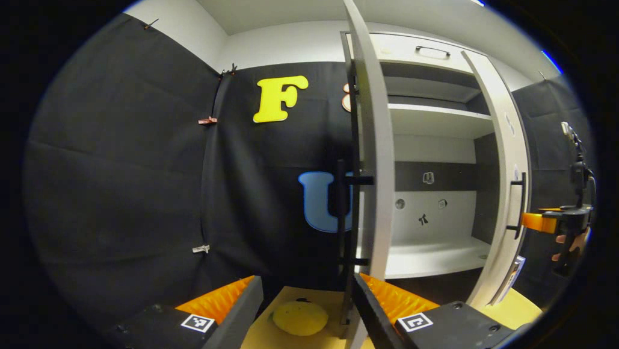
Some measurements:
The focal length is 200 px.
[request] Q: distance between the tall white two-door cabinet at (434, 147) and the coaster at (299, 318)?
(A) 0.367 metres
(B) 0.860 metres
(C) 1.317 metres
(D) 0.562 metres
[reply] (B) 0.860 metres
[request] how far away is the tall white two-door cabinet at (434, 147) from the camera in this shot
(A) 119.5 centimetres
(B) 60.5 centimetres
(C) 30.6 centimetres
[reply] (B) 60.5 centimetres
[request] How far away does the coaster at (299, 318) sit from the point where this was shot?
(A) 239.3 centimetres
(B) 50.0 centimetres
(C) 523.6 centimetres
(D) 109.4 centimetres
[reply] (B) 50.0 centimetres
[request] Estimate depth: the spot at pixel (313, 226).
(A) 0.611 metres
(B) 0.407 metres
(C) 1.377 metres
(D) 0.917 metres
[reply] (D) 0.917 metres
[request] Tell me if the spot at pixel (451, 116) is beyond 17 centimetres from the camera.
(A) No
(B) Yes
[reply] (B) Yes
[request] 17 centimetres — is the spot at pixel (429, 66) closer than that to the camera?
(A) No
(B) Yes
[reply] (A) No
